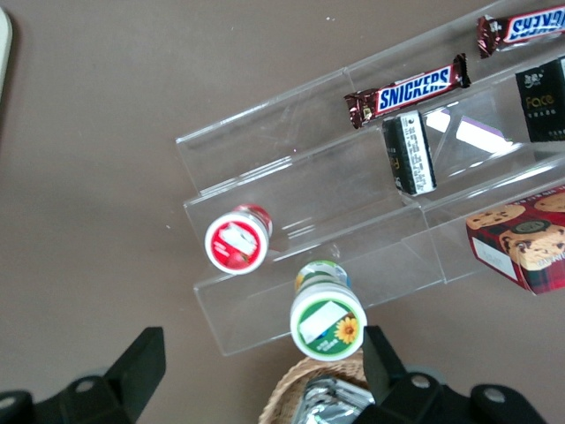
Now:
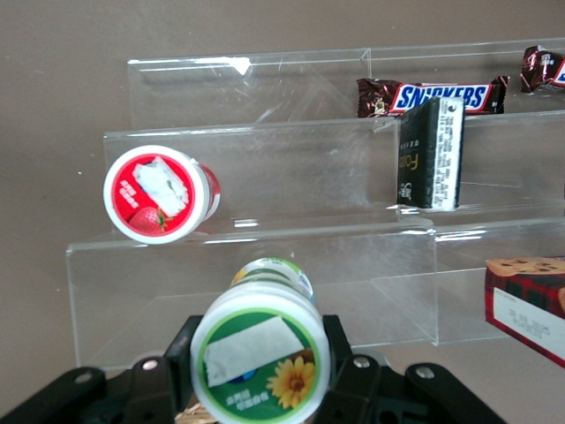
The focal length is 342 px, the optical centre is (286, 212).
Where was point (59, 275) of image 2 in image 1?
[179, 299]
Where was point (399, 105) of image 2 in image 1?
[381, 107]
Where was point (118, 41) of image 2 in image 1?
[162, 126]
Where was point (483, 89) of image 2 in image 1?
[446, 71]
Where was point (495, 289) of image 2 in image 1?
[473, 238]
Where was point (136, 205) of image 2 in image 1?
[228, 254]
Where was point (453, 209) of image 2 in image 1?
[432, 189]
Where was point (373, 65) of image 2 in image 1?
[353, 75]
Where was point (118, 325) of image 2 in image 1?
[238, 324]
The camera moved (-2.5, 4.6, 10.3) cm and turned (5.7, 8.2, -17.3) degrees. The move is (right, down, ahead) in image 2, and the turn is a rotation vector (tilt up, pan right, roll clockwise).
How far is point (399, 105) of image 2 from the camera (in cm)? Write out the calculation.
Match in image 1: (381, 107)
Lens distortion: small
Corrected for the turn = (381, 107) rotated by (-5.7, -8.2, 17.3) degrees = (349, 169)
Shift in y = 169 - 105 = 64 px
Pixels from centre = 169 - 212 = -43 px
Depth = (focal length × move down - pixels from centre × move ahead) / shift = (342 × 4.6 - (-43) × 10.3) / 64 = (1573.2 - (-442.9)) / 64 = 2016.1 / 64 = 31.5 cm
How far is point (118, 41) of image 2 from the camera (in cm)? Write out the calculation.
Match in image 1: (162, 126)
Lens distortion: small
Corrected for the turn = (162, 126) rotated by (-5.7, -8.2, 17.3) degrees = (136, 116)
Shift in y = 116 - 41 = 75 px
Pixels from centre = 116 - 212 = -96 px
Depth = (focal length × move down - pixels from centre × move ahead) / shift = (342 × 4.6 - (-96) × 10.3) / 75 = (1573.2 - (-988.8)) / 75 = 2562 / 75 = 34.2 cm
